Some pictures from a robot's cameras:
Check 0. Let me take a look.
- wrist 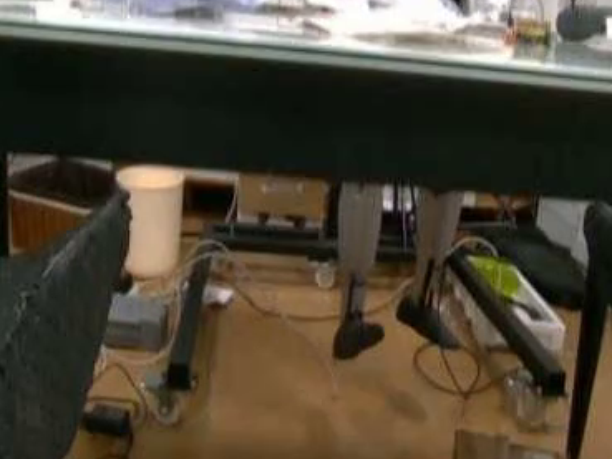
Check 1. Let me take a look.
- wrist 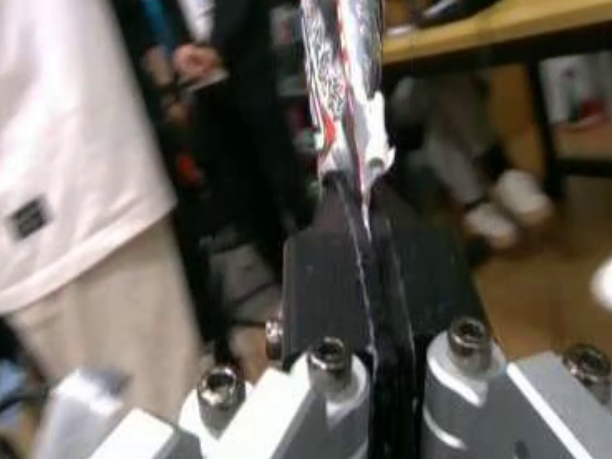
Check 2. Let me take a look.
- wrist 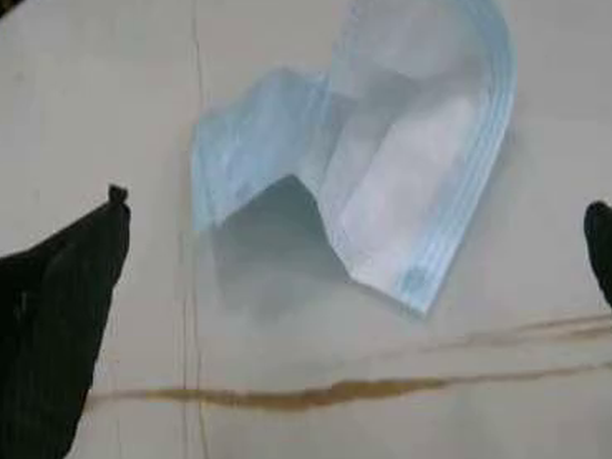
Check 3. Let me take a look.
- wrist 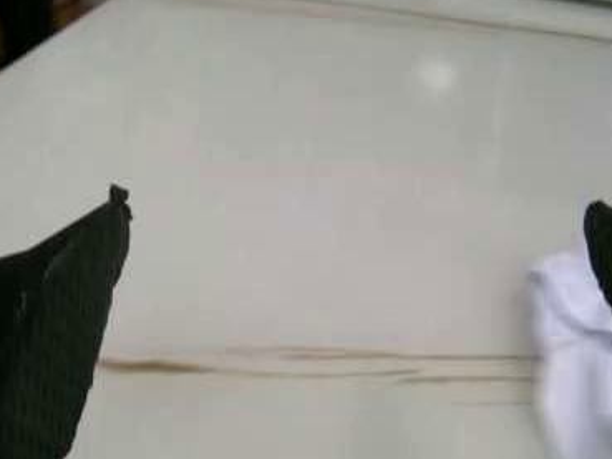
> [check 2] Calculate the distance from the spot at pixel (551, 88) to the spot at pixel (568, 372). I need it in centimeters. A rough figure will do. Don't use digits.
eleven centimetres
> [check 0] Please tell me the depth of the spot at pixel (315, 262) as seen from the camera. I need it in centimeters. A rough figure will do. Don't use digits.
two hundred twenty-six centimetres
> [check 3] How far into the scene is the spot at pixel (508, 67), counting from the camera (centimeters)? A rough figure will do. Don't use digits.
forty-four centimetres
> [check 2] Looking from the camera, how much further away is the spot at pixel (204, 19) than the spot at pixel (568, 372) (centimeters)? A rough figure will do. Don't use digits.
sixteen centimetres
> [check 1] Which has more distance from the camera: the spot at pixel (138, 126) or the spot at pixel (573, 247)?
the spot at pixel (573, 247)
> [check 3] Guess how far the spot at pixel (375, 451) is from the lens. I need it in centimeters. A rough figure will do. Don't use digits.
twenty-three centimetres
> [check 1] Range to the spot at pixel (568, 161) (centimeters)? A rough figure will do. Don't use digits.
two hundred thirty-one centimetres
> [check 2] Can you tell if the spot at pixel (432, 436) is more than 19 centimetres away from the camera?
no
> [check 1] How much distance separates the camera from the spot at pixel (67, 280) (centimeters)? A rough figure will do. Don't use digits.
fifty-eight centimetres
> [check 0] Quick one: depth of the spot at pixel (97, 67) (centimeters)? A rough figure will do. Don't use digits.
twenty-three centimetres
